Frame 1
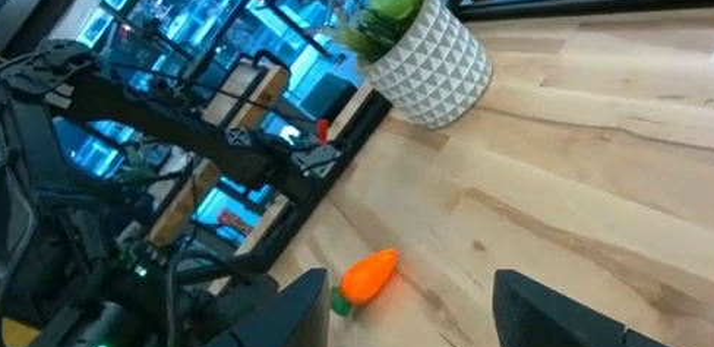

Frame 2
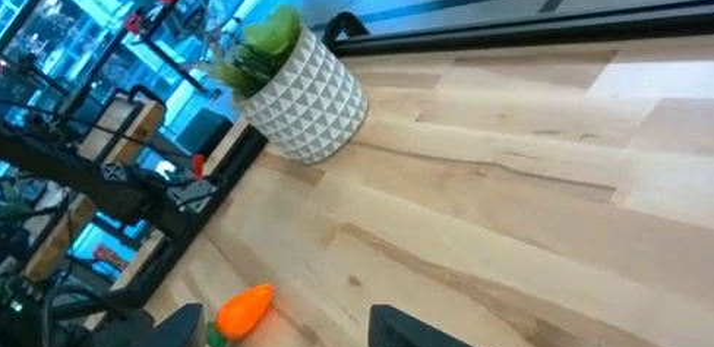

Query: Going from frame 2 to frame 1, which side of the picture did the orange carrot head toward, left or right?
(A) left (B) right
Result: B
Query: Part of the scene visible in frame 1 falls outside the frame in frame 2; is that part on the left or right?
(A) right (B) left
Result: B
